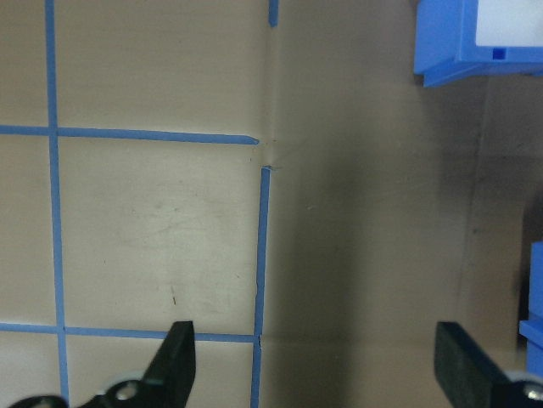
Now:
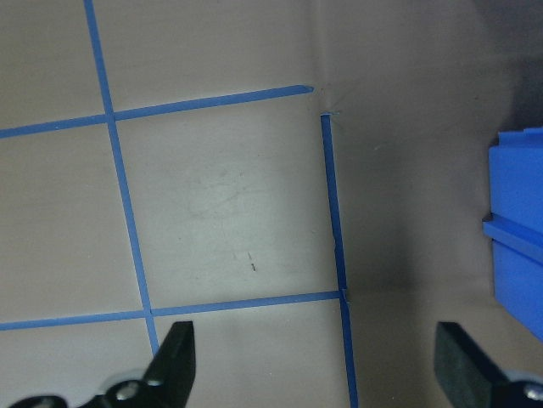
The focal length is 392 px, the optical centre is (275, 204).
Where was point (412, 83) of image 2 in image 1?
[352, 154]
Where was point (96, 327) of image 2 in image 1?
[5, 336]
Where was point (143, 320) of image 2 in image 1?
[55, 335]
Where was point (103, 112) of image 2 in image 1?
[46, 125]
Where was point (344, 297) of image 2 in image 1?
[258, 343]
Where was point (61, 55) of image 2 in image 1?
[12, 61]
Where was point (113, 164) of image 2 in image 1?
[48, 177]
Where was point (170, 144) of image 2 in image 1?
[110, 169]
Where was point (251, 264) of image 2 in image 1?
[172, 298]
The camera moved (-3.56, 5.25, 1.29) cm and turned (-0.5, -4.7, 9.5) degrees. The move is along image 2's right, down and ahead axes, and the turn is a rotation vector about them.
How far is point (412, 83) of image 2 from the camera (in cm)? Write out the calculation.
In image 1: (352, 154)
Lens distortion: small
Corrected for the turn = (352, 154) rotated by (0.5, 4.7, -9.5) degrees = (376, 135)
Disparity in y = 135 - 83 = 52 px
Pixels from centre = 135 - 204 = -69 px
Depth = (focal length × move down - pixels from centre × move ahead) / disparity = (392 × 5.25 - (-69) × 1.29) / 52 = (2058 - (-89.01)) / 52 = 2147.01 / 52 = 41.3 cm
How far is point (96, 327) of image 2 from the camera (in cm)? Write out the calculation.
In image 1: (5, 336)
Lens distortion: small
Corrected for the turn = (5, 336) rotated by (0.5, 4.7, -9.5) degrees = (74, 364)
Disparity in y = 364 - 327 = 37 px
Pixels from centre = 364 - 204 = 160 px
Depth = (focal length × move down - pixels from centre × move ahead) / disparity = (392 × 5.25 - 160 × 1.29) / 37 = (2058 - 206.4) / 37 = 1851.6 / 37 = 50.0 cm
